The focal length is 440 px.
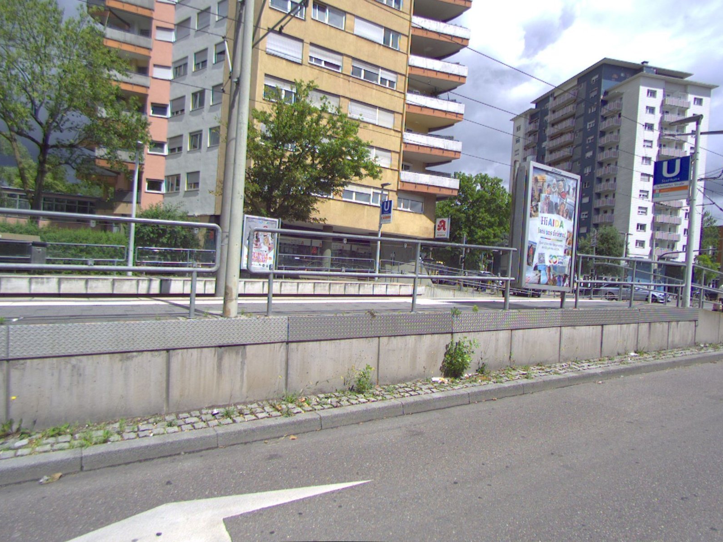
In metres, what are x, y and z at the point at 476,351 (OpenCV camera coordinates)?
(1.60, 1.09, 6.32)

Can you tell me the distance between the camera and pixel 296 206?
26.3 m

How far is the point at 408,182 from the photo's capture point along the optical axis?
109ft

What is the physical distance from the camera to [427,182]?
111 feet

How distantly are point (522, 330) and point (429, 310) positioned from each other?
6.37 ft

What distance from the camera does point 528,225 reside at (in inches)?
275

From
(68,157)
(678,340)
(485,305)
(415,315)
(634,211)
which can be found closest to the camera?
(415,315)

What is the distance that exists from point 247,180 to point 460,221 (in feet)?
79.8

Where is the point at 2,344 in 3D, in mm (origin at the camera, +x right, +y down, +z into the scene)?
(-2778, 551, 3297)

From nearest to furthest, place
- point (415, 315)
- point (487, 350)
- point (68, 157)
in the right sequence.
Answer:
point (415, 315) < point (487, 350) < point (68, 157)

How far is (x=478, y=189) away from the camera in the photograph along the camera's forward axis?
1655 inches

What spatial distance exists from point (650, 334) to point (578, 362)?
293 cm

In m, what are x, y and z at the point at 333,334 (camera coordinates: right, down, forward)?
(-0.32, 0.69, 4.96)

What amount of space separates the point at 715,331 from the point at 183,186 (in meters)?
30.2

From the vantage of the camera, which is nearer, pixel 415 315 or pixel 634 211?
pixel 415 315

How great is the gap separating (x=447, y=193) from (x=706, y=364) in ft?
90.7

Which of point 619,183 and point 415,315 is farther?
point 619,183

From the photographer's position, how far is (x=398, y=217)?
33352 millimetres

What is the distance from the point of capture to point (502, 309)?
6675 millimetres

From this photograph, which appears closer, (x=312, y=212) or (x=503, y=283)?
(x=503, y=283)

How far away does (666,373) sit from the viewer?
23.7 feet

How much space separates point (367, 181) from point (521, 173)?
1000 inches

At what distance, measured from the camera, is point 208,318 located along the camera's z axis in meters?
4.18
